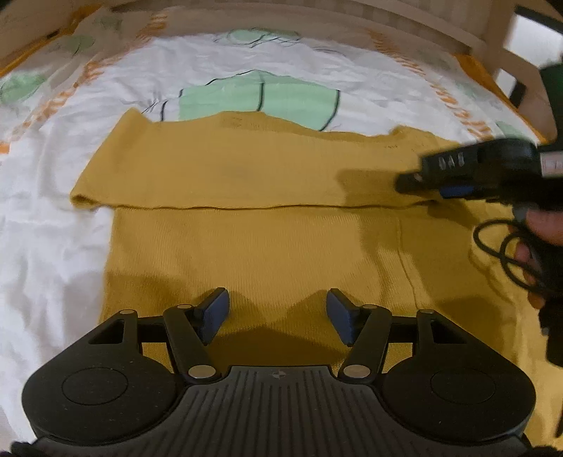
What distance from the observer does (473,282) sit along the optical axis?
16.0 cm

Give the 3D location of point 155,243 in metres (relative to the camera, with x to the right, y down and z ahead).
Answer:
(-0.084, 0.005, 0.165)

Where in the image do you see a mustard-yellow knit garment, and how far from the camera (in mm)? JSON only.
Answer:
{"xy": [246, 225], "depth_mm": 180}

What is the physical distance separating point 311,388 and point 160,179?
7.73 inches

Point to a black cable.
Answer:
[503, 254]

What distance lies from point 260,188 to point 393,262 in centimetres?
11.2

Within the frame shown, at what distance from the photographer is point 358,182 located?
214 millimetres

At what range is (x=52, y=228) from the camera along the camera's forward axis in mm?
164

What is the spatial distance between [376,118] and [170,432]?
0.37m

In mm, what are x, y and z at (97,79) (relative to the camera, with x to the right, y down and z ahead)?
(-387, -335, 387)

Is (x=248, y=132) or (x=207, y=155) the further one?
(x=248, y=132)

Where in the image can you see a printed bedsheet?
(53, 197)

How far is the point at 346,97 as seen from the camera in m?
0.32

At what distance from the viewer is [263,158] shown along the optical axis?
22.7 centimetres

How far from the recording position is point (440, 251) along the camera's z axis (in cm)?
17.5

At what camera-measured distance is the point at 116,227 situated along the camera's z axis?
0.17 m

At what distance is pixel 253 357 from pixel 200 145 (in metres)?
0.20

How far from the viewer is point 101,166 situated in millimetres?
194

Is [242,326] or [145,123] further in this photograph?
[145,123]

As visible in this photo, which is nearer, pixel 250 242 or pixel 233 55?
pixel 250 242
